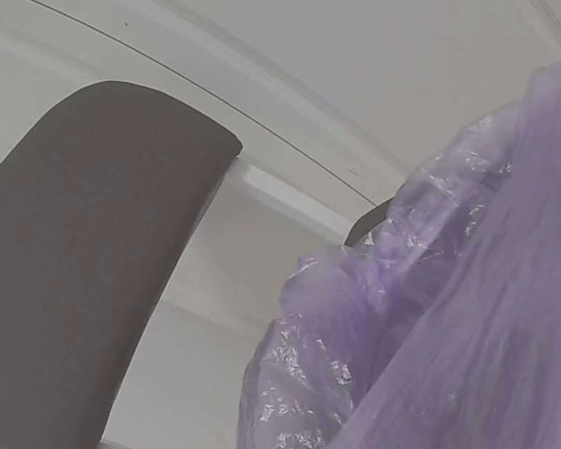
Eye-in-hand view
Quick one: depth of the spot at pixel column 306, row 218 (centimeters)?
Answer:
The range from the camera to the spot at pixel column 306, row 218 is 46.4 cm.
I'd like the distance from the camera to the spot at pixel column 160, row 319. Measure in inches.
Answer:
Relative to the camera, the spot at pixel column 160, row 319 sits at a depth of 33.4 in.
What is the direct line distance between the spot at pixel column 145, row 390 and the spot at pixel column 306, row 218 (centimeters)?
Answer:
Going straight from the spot at pixel column 145, row 390 to the spot at pixel column 306, row 218 covers 57.6 cm.
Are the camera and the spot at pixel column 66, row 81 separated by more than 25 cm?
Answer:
yes
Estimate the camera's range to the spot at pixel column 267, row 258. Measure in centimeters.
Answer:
In this image, the depth of the spot at pixel column 267, row 258 is roughly 63.8 cm.
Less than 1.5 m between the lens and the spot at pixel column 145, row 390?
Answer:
yes
